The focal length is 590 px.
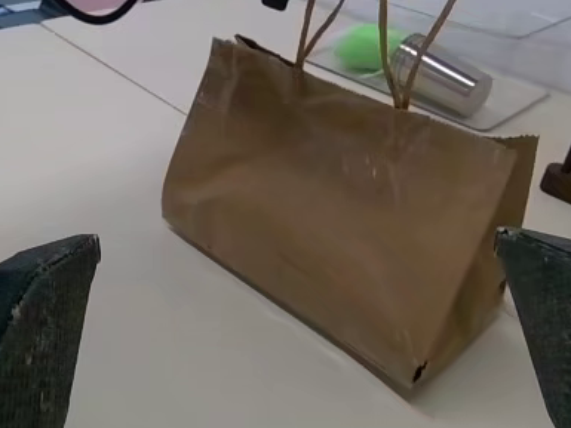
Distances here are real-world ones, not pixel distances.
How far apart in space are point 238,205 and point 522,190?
0.15m

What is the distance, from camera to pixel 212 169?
34.9 centimetres

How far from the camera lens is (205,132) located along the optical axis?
0.35 metres

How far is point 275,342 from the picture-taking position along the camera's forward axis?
32.1 centimetres

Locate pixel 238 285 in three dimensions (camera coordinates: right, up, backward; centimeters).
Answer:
(-2.9, -4.3, -35.3)

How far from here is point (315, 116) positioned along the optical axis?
0.31 meters

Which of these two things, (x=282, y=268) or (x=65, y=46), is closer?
(x=282, y=268)

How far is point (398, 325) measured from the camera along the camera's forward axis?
290 mm

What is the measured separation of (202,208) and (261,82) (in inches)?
3.34

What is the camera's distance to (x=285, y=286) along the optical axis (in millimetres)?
330

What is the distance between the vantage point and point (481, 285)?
0.948 ft

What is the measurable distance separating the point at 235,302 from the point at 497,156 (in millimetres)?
165

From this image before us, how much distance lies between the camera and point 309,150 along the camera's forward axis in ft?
1.03

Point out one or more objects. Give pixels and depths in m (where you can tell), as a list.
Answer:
- bag (341, 199): 0.304 m
- clear tray (515, 101)

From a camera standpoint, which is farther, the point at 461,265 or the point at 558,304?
the point at 461,265

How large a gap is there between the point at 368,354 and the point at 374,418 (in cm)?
3.1

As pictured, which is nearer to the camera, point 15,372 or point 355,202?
point 15,372

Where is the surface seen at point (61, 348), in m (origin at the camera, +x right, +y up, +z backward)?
(-0.032, -0.020, -0.082)
